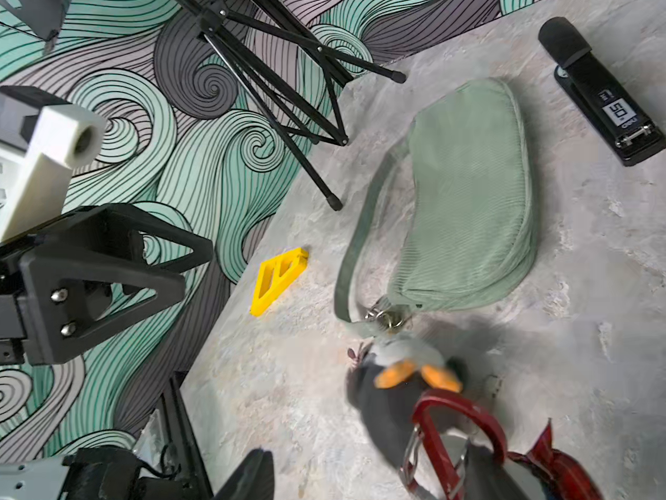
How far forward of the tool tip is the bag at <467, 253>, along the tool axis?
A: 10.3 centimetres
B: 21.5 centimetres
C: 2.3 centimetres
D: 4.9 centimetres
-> B
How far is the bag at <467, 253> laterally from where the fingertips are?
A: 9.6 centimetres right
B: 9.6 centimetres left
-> A
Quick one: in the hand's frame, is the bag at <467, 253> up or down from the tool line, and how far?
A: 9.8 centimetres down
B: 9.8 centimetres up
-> A
